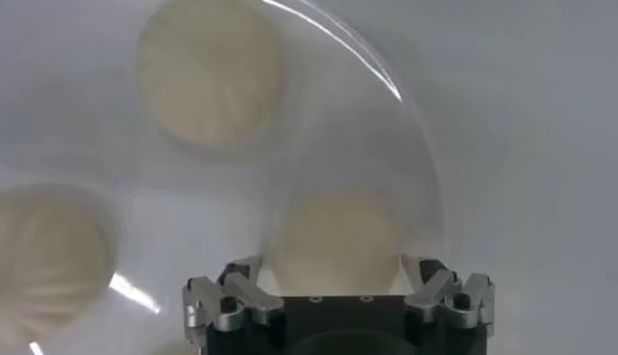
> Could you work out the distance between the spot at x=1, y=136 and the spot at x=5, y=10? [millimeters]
79 mm
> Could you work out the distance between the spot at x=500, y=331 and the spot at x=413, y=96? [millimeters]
190 mm
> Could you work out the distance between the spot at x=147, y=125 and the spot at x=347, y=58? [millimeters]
139 mm
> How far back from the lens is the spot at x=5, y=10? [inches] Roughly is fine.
9 in
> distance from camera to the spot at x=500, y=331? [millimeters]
263 mm
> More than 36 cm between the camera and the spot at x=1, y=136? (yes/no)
no
